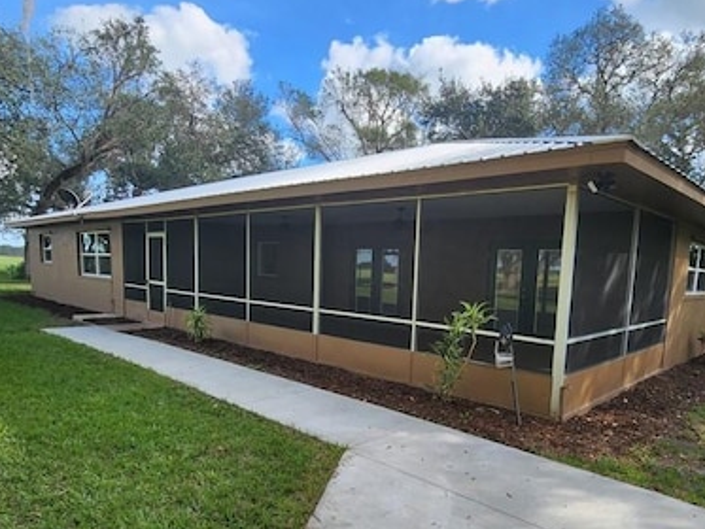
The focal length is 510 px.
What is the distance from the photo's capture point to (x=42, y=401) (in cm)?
538

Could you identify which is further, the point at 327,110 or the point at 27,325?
the point at 327,110

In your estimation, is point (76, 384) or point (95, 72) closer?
point (76, 384)

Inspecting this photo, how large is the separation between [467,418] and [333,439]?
1.51 metres

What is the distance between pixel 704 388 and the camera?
6.91 meters

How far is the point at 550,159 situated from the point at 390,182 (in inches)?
75.4

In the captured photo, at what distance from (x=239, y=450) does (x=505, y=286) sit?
4403 millimetres

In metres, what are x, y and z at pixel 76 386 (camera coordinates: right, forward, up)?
(-3.18, 6.01, -1.45)

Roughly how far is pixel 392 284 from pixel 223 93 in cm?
2772

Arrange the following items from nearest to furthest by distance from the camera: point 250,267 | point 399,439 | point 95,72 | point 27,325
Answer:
point 399,439 < point 250,267 < point 27,325 < point 95,72

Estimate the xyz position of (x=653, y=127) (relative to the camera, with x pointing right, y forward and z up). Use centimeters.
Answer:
(1306, 2201, 582)

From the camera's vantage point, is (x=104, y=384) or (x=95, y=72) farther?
(x=95, y=72)

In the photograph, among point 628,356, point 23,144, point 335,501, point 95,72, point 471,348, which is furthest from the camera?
point 95,72

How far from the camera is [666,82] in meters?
23.7

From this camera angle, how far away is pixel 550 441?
4525 mm

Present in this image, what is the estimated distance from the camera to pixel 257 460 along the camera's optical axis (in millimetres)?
3978

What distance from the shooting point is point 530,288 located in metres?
6.98

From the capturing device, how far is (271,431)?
4.67 m

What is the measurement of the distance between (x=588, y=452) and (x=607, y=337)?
2.15 m

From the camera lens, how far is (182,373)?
6980mm

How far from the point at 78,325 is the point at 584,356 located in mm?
10131

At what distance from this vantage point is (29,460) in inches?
153

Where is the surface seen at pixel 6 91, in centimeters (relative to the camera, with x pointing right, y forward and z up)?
(-1328, 2156, 650)
